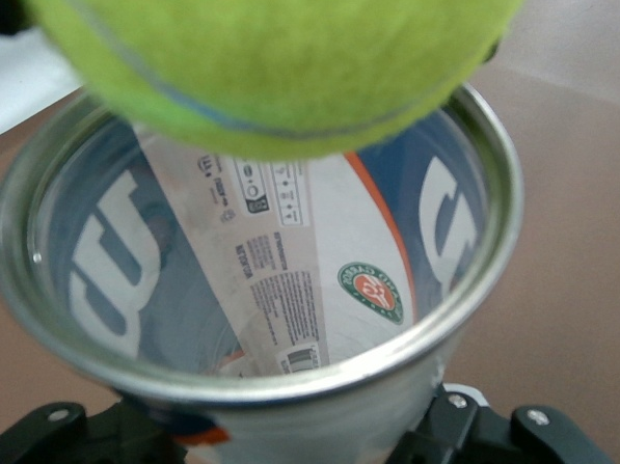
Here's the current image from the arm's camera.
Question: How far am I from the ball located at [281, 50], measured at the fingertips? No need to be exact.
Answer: 5 in

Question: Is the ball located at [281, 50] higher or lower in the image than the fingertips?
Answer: higher

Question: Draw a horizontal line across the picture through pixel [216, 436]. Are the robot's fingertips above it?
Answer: yes

